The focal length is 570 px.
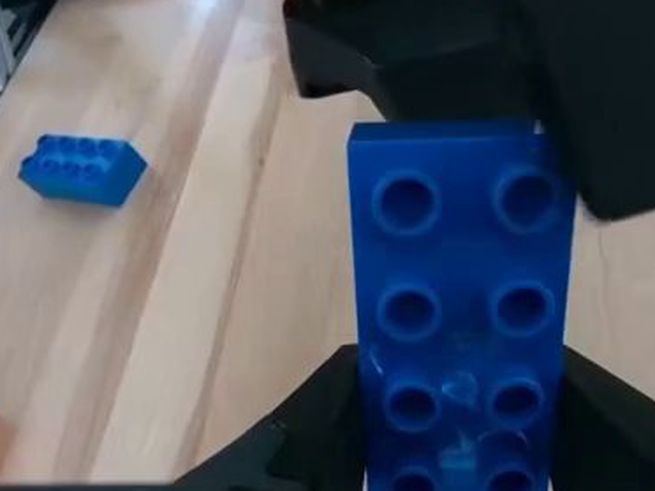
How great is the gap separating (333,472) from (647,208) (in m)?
0.052

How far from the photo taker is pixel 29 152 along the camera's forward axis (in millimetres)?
383

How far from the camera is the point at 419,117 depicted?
0.409 feet

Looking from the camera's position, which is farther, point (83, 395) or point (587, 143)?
point (83, 395)

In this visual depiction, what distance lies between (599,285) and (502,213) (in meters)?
0.153

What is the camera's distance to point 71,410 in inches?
10.13

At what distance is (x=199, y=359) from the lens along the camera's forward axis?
249mm

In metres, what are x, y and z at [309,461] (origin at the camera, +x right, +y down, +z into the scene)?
(-0.002, 0.024, 0.063)

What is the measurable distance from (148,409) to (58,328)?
0.075 m

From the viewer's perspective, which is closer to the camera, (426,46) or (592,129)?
(592,129)

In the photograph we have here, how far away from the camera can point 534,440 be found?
0.283 feet

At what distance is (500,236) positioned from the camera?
0.253 feet

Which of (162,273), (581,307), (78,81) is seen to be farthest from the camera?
(78,81)

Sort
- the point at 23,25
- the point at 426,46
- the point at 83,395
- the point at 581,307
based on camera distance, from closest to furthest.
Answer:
1. the point at 426,46
2. the point at 581,307
3. the point at 83,395
4. the point at 23,25

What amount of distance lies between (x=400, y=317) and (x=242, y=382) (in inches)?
6.48

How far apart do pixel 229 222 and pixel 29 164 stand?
0.424ft

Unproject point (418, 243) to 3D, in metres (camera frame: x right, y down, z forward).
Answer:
(0.013, 0.000, 0.080)

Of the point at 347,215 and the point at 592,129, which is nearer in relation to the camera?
the point at 592,129

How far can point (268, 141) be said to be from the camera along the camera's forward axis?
12.29 inches

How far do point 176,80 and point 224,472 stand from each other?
34.7cm

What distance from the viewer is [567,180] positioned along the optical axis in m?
0.073

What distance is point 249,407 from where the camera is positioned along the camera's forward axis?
228 millimetres

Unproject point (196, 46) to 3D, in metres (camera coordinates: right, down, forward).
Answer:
(-0.084, -0.129, 0.388)
